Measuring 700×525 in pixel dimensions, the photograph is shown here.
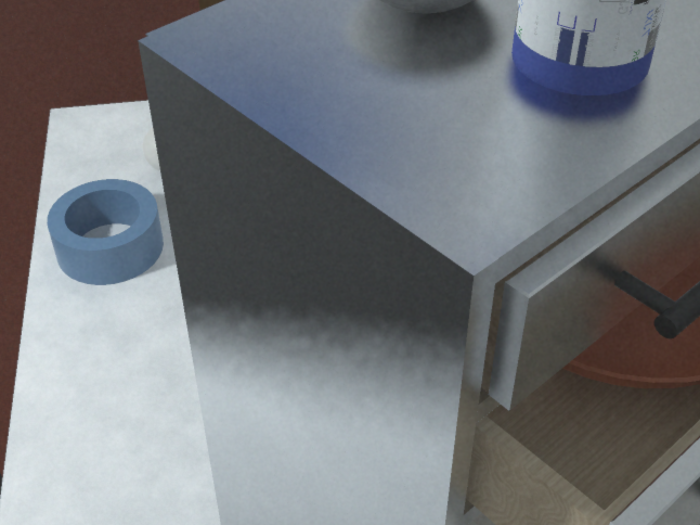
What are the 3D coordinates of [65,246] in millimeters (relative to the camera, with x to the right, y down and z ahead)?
(-280, -15, 965)

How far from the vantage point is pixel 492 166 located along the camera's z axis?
405mm

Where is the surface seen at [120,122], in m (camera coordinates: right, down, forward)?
(-0.280, -0.171, 1.194)

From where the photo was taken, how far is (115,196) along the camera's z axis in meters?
1.031

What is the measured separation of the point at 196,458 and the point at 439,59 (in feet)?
1.607

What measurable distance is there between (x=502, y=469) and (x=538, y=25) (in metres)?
0.200

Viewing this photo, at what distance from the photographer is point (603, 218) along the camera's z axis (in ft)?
1.328

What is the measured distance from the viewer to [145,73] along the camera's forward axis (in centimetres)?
48.8

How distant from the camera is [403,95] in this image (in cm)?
44.2

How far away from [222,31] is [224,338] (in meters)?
0.185

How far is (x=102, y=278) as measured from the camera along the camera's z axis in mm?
984

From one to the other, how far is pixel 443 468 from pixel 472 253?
0.411ft

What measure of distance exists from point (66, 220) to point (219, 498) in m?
0.389

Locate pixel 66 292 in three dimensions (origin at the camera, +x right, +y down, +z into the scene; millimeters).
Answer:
(-284, 30, 984)

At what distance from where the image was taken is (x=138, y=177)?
1.116 metres

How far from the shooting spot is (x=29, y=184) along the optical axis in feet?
8.416

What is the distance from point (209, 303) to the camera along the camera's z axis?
570mm
